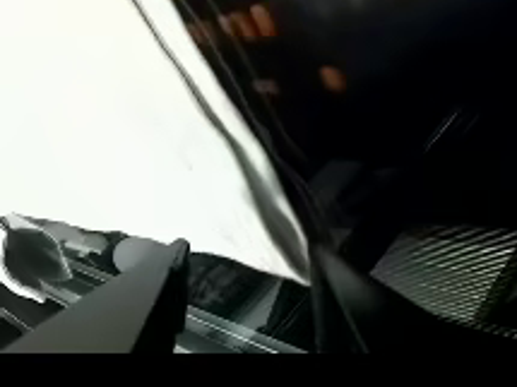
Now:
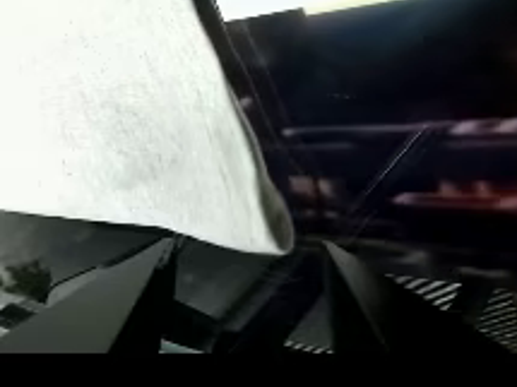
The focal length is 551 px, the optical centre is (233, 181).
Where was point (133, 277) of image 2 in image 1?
on the gripper
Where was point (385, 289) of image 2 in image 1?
on the gripper
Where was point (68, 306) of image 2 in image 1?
on the gripper
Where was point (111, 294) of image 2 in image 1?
on the gripper
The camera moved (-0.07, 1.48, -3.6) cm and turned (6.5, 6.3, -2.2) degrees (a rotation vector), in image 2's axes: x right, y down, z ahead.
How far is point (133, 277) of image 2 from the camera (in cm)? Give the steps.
Same point in image 1: it moves with the camera, so can't triangulate
Depth ≈ 17.4 cm
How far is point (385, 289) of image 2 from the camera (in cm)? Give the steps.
Same point in image 1: it moves with the camera, so can't triangulate
Depth ≈ 16.2 cm
